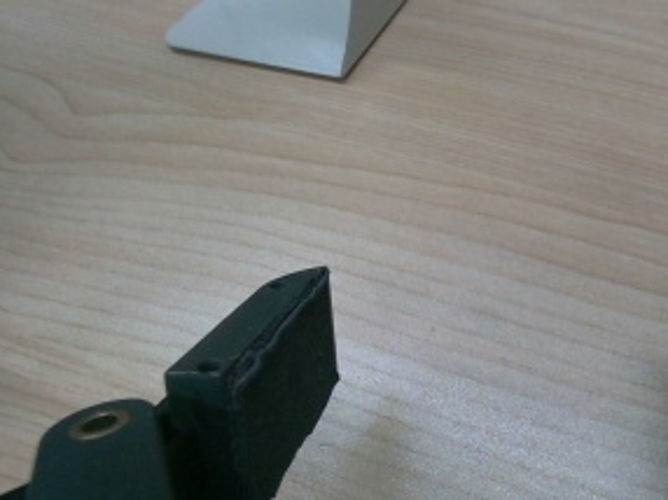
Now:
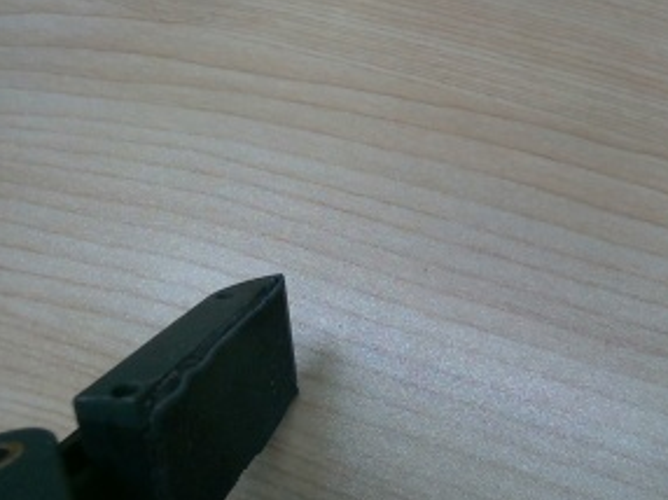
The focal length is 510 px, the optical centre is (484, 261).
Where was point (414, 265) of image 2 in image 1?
[423, 324]
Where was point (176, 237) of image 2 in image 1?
[223, 300]
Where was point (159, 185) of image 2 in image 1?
[212, 256]
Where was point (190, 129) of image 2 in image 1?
[238, 208]
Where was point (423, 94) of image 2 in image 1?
[435, 175]
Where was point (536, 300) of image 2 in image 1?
[527, 355]
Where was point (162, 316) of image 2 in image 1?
hidden
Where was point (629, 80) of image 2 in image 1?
[614, 159]
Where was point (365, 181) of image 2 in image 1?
[383, 251]
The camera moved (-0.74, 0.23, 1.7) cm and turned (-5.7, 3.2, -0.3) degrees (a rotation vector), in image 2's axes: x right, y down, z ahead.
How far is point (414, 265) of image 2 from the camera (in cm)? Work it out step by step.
Same point in image 1: (423, 324)
Lens distortion: small
With the camera's turn undone = (423, 324) rotated by (5.7, -3.2, 0.3) degrees = (394, 273)
Parallax in x = 394 - 414 = -20 px
Pixels from centre = 394 - 484 = -90 px
Depth = (focal length · move right - pixels from centre · move ahead) / parallax = (510 · (-0.74) - (-90) · 1.7) / (-20) = (-377.4 - (-153)) / (-20) = -224.4 / (-20) = 11.2 cm
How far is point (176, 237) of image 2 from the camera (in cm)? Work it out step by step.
Same point in image 1: (223, 300)
Lens distortion: small
With the camera's turn undone = (223, 300) rotated by (5.7, -3.2, 0.3) degrees = (187, 248)
Parallax in x = 187 - 176 = 11 px
Pixels from centre = 187 - 484 = -297 px
Depth = (focal length · move right - pixels from centre · move ahead) / parallax = (510 · (-0.74) - (-297) · 1.7) / 11 = (-377.4 - (-504.9)) / 11 = 127.5 / 11 = 11.6 cm
